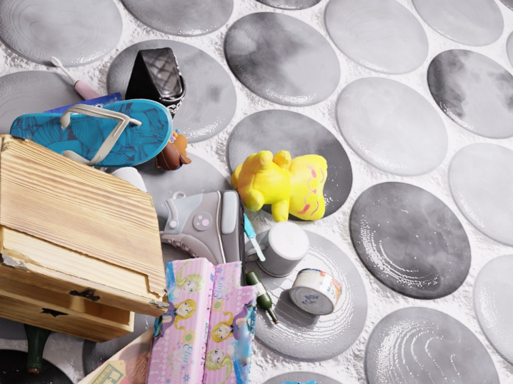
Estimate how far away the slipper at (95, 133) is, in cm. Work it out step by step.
Opposite edges: (9, 133), (171, 121)
Actual size across the view ≈ 28.8 cm
Size in pixels = sqrt((171 - 9)^2 + (133 - 121)^2) = 162 px
Focal length ≈ 660 px
Depth = focal length * actual size / size in pixels = 660 * 28.8 / 162 = 117.3 cm
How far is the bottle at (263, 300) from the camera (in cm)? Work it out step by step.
Opposite edges: (250, 270), (275, 324)
Actual size across the view ≈ 10.5 cm
Size in pixels = sqrt((275 - 250)^2 + (324 - 270)^2) = 60 px
Depth = focal length * actual size / size in pixels = 660 * 10.5 / 60 = 115.5 cm
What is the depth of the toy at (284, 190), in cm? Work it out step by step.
Opposite edges: (230, 180), (326, 180)
Actual size across the view ≈ 17.9 cm
Size in pixels = 326 - 230 = 96 px
Depth = focal length * actual size / size in pixels = 660 * 17.9 / 96 = 123.1 cm
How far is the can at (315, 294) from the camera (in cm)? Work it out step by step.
Opposite edges: (293, 281), (337, 302)
Actual size across the view ≈ 8.6 cm
Size in pixels = sqrt((337 - 293)^2 + (302 - 281)^2) = 49 px
Depth = focal length * actual size / size in pixels = 660 * 8.6 / 49 = 115.8 cm
